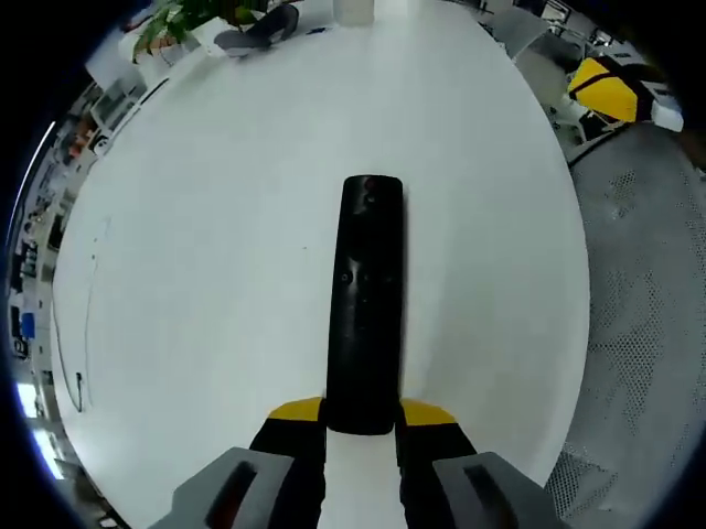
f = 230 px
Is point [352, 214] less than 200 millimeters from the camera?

yes

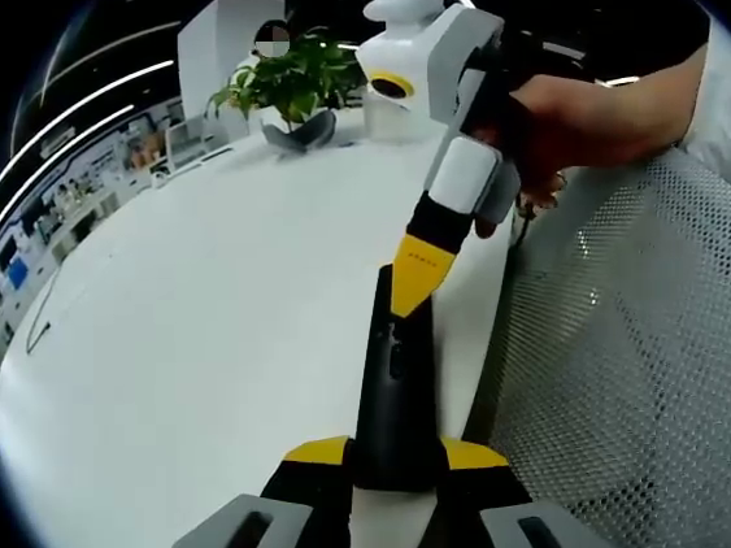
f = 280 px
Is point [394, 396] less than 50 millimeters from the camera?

no

